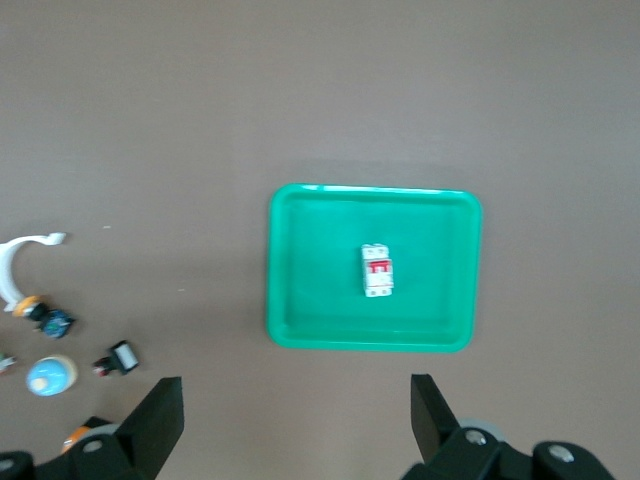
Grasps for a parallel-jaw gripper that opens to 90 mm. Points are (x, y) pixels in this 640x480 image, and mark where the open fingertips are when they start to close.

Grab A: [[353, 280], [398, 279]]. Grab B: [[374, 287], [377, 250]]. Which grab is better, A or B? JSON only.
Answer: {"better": "A", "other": "too_narrow"}

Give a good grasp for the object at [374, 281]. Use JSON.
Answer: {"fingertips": [[356, 270], [394, 268]]}

